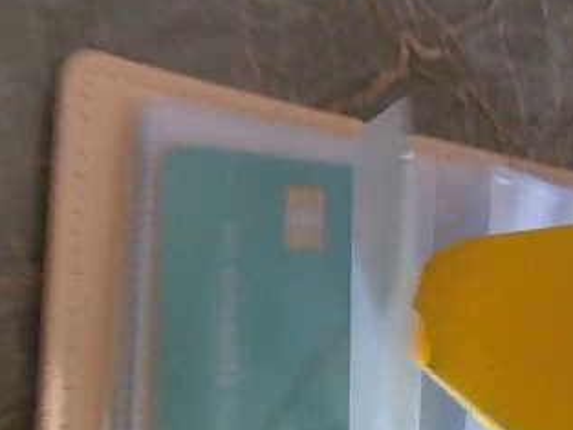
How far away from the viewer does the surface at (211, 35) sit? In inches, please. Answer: Along the camera's viewing axis, the surface at (211, 35) is 5.2 in out.
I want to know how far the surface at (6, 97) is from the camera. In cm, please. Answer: In this image, the depth of the surface at (6, 97) is roughly 11.4 cm.
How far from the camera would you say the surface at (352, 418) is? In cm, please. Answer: The estimated depth of the surface at (352, 418) from the camera is 14.5 cm.
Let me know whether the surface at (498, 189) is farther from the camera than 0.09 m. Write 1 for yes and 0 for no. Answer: 1
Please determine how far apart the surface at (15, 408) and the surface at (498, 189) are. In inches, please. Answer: The distance from the surface at (15, 408) to the surface at (498, 189) is 4.4 in.
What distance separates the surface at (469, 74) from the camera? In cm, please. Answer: In this image, the depth of the surface at (469, 74) is roughly 16.5 cm.
